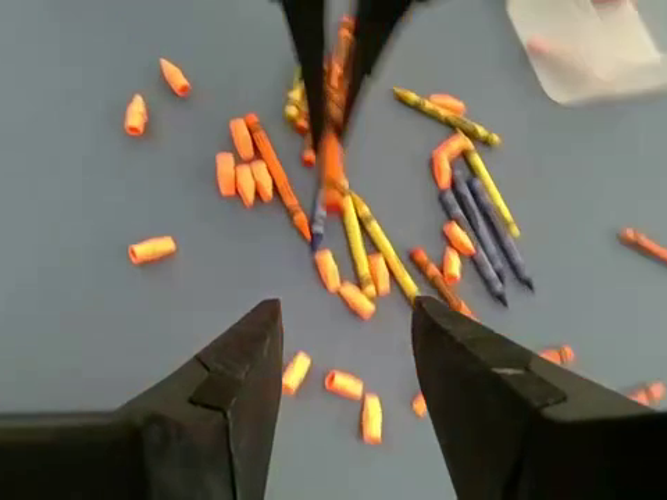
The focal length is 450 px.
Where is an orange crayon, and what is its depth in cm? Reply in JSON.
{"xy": [259, 136], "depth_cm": 29.3}
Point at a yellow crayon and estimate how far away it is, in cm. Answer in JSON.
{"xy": [402, 275], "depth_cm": 29.5}
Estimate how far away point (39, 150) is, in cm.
26.0
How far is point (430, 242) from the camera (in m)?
0.32
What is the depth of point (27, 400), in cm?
22.5
